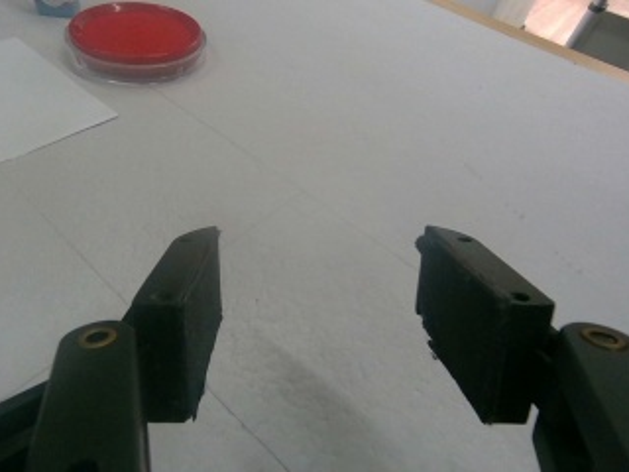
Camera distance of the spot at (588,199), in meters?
approximately 0.235 m

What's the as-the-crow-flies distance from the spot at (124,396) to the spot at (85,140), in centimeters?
approximately 17.5 cm

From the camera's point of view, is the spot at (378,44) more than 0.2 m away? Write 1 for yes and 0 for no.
1

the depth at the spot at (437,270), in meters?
approximately 0.094 m

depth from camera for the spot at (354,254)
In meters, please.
approximately 0.177 m

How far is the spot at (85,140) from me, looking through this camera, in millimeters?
approximately 192 mm

